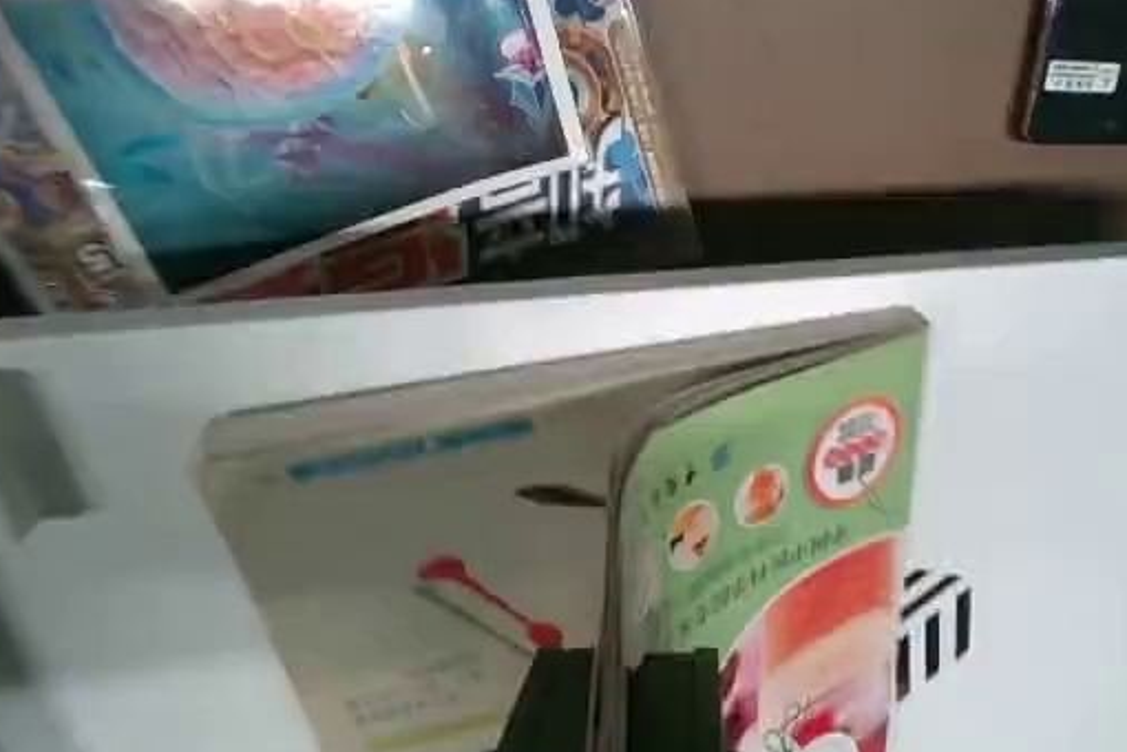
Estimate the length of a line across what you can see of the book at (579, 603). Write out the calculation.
Physical span: about 16.2 cm
Opposite edges: (278, 650), (905, 554)
Apparent span = sqrt((905 - 278)^2 + (650 - 554)^2) = 634 px
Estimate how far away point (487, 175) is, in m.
0.278
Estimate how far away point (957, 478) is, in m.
0.252
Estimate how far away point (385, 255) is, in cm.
27.8
